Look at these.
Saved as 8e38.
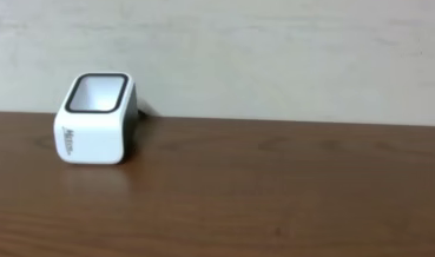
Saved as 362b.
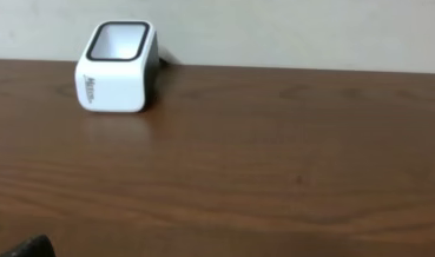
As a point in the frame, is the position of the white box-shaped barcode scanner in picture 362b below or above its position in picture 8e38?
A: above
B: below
A
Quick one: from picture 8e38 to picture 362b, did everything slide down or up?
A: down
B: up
B
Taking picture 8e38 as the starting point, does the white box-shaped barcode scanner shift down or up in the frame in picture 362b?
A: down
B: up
B
